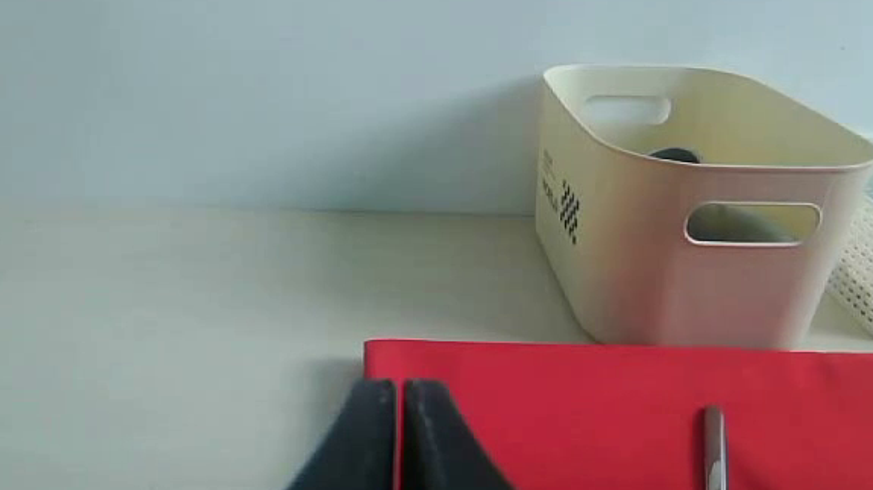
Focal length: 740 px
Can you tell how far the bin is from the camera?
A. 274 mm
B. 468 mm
B.
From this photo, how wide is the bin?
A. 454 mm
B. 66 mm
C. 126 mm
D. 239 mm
D.
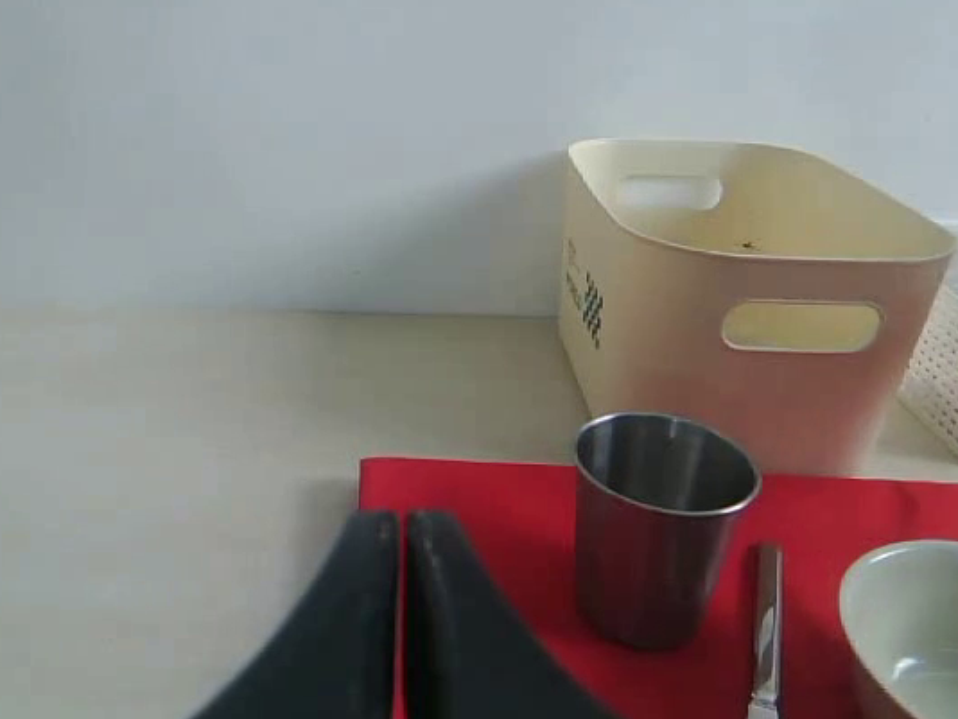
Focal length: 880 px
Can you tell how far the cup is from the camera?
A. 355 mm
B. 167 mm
A.
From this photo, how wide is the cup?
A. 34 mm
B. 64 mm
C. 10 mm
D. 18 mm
B.
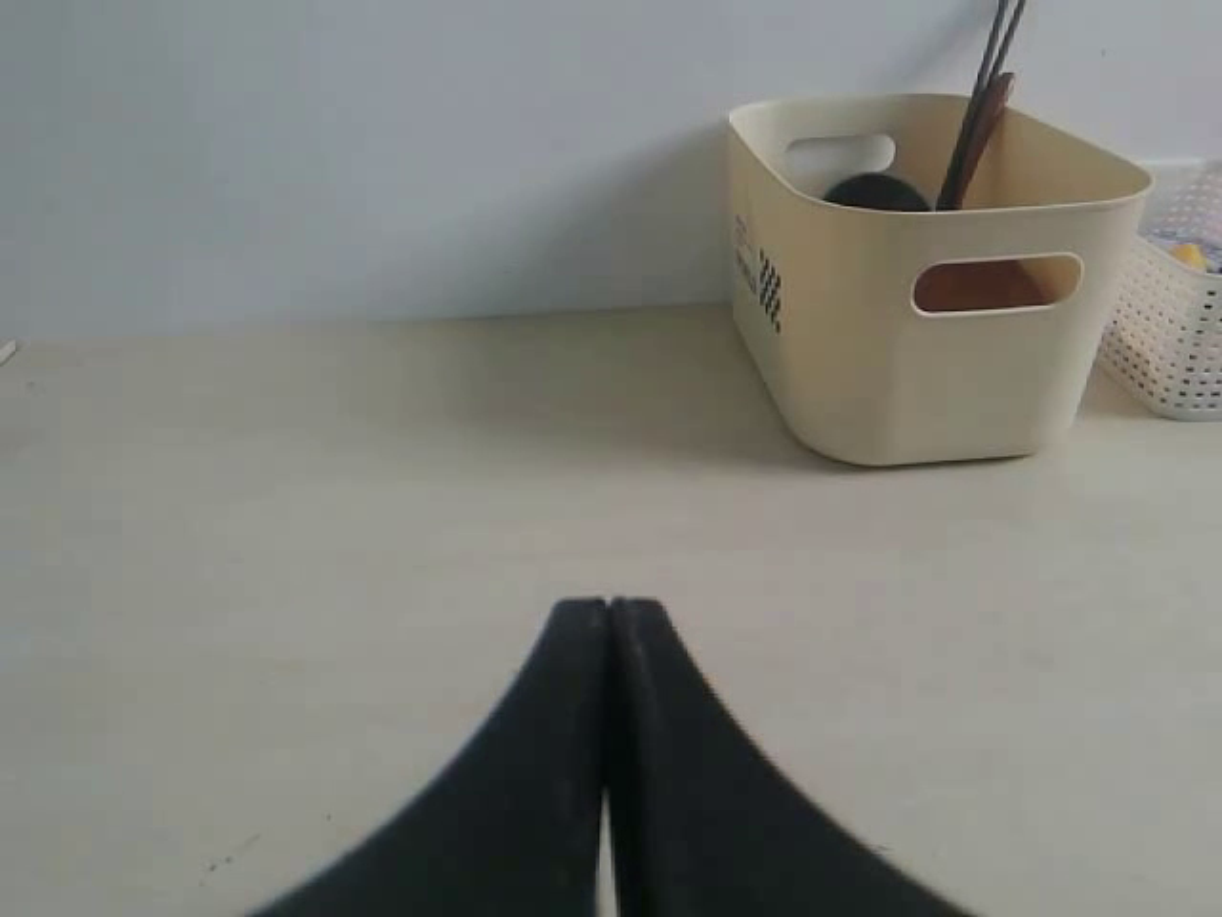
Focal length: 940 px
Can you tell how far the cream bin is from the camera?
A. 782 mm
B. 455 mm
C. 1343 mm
B.
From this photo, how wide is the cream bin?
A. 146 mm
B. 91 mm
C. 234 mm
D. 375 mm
C.
